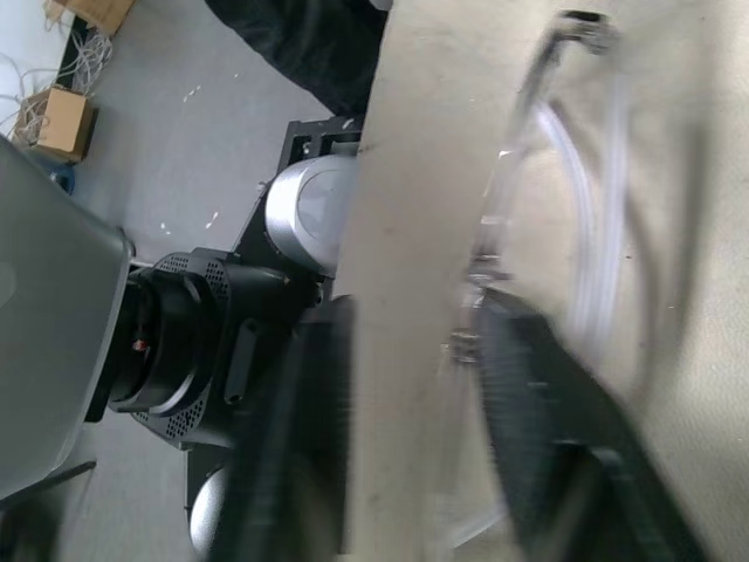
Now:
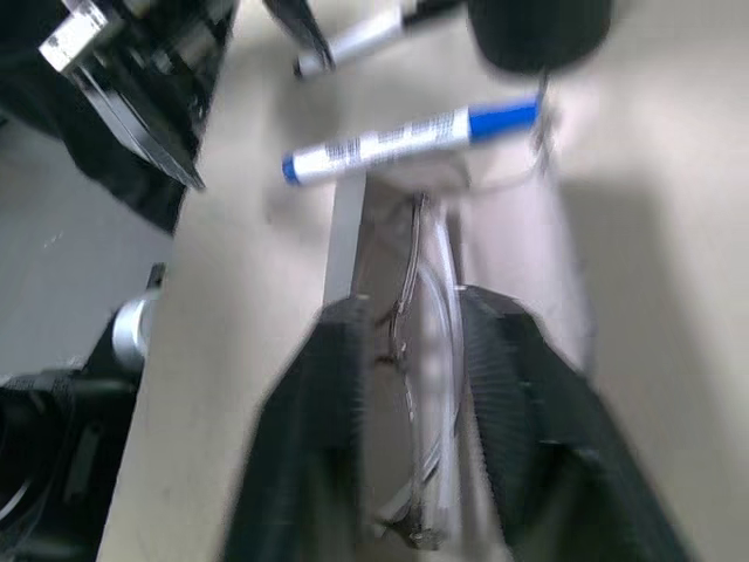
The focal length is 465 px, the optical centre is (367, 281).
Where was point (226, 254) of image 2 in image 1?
[461, 125]
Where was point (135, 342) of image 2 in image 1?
[292, 225]
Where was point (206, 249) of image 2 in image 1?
[425, 116]
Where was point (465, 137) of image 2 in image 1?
out of view
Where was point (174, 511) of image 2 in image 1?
[385, 518]
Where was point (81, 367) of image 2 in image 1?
[233, 248]
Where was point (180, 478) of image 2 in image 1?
[393, 474]
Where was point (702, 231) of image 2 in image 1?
out of view
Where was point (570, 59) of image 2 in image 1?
out of view
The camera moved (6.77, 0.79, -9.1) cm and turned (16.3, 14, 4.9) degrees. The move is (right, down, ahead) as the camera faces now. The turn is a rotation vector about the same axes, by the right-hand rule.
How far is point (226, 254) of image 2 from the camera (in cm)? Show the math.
Match in image 1: (461, 125)
Lens distortion: small
Without the rotation = (461, 125) rotated by (-16.3, -14, -4.9) degrees = (336, 262)
Disparity in x = 336 − 226 = 110 px
Pixels from centre = 336 − 367 = -31 px
Depth = (focal length × move right − pixels from centre × move ahead) / disparity = (465 × 6.77 − (-31) × (-9.1)) / 110 = (3148.05 − 282.1) / 110 = 2865.95 / 110 = 26.1 cm
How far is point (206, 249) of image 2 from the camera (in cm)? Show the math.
Match in image 1: (425, 116)
Lens distortion: small
Without the rotation = (425, 116) rotated by (-16.3, -14, -4.9) degrees = (302, 256)
Disparity in x = 302 − 206 = 96 px
Pixels from centre = 302 − 367 = -65 px
Depth = (focal length × move right − pixels from centre × move ahead) / disparity = (465 × 6.77 − (-65) × (-9.1)) / 96 = (3148.05 − 591.5) / 96 = 2556.55 / 96 = 26.6 cm
